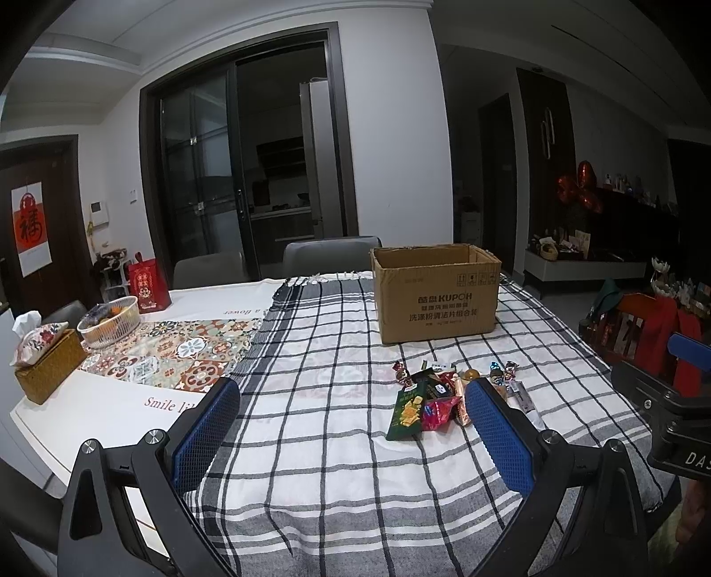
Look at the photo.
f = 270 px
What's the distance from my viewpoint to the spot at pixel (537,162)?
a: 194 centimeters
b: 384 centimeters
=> a
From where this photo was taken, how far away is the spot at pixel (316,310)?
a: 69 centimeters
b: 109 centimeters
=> a
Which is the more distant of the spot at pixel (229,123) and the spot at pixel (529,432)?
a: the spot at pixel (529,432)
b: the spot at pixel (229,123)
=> b
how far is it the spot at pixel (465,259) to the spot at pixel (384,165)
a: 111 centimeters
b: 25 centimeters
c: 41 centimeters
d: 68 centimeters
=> a
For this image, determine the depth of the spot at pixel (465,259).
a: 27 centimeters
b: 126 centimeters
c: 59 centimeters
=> c
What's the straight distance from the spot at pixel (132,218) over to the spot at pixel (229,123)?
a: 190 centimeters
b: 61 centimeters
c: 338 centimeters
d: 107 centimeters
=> d
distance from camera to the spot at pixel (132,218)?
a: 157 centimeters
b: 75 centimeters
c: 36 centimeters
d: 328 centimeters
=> a
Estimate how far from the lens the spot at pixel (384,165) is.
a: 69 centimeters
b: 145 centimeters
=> b
